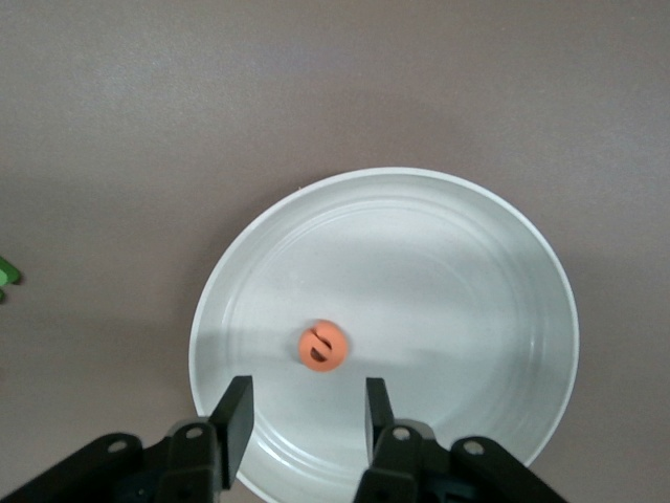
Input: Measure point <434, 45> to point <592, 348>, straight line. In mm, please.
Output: About 193mm
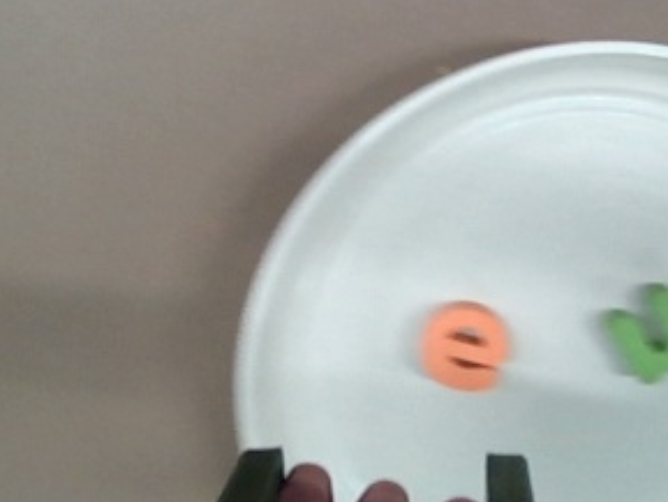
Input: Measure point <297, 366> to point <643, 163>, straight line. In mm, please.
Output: About 116mm
